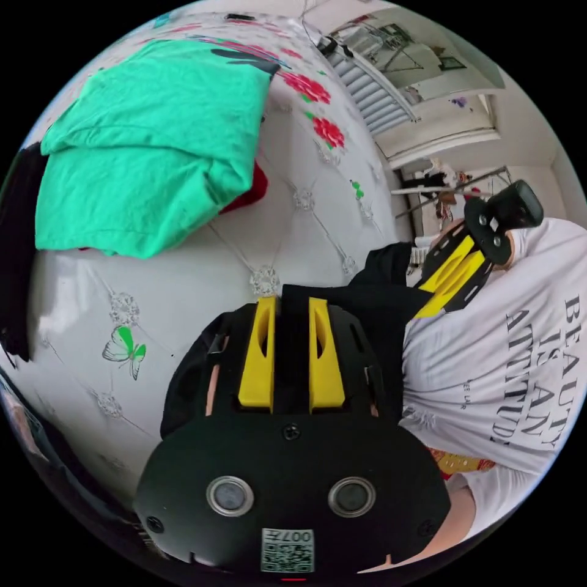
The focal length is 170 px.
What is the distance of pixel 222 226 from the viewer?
11.7cm

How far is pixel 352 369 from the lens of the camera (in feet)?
0.238

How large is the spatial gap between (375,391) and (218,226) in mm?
143

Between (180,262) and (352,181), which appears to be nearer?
(180,262)

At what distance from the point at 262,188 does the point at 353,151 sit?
204 millimetres

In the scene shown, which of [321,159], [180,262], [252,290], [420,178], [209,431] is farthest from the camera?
[420,178]

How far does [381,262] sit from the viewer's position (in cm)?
19.5

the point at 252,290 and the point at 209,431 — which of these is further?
the point at 252,290

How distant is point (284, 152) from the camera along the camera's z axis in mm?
141

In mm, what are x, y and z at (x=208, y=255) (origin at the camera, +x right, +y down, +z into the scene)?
(-64, -32, 114)

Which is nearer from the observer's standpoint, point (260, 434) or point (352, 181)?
point (260, 434)

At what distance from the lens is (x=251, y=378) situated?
6.7 centimetres

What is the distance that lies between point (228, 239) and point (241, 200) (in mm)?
32

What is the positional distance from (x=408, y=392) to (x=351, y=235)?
0.286m

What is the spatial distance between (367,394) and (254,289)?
10.7cm

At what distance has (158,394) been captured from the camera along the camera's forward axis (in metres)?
0.094

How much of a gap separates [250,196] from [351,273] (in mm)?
135

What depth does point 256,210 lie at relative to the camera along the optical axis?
0.429ft

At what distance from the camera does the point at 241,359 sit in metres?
0.075

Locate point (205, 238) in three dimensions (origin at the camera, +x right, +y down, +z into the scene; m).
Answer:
(-0.066, -0.045, 0.111)

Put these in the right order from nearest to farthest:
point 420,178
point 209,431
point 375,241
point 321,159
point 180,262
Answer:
point 209,431 < point 180,262 < point 321,159 < point 375,241 < point 420,178

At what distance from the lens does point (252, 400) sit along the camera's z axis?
0.194 ft

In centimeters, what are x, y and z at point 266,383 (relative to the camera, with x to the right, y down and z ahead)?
(-1.2, 3.5, 6.6)
